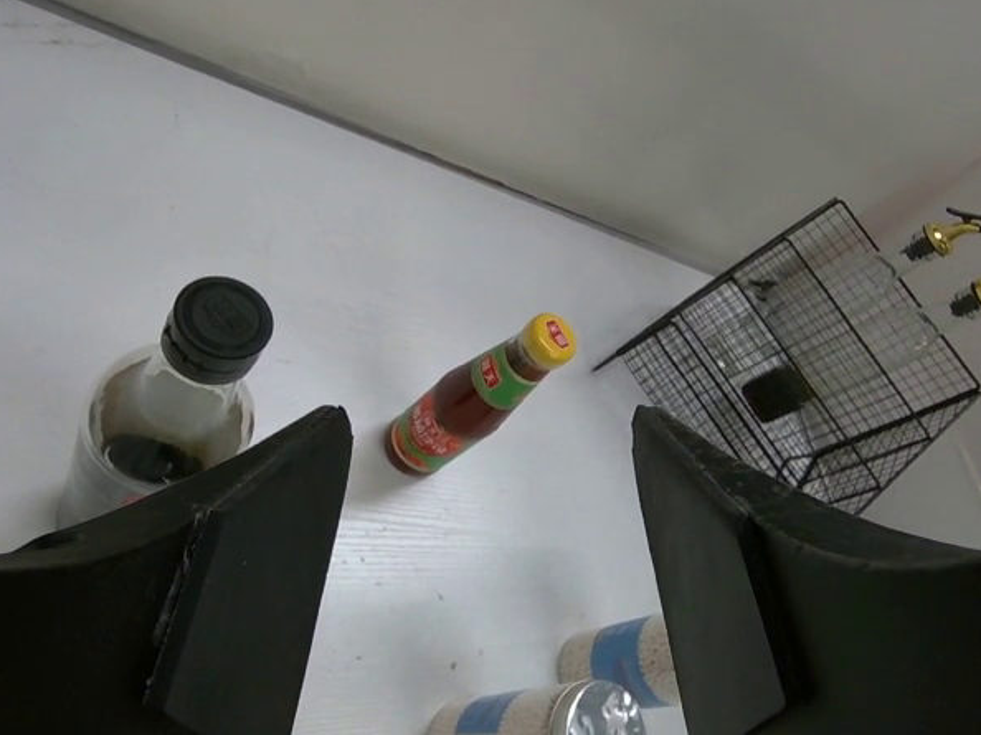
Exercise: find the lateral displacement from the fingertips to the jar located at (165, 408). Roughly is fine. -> Left: 5 inches.
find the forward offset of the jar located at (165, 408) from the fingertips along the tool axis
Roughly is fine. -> Roughly 2 inches.
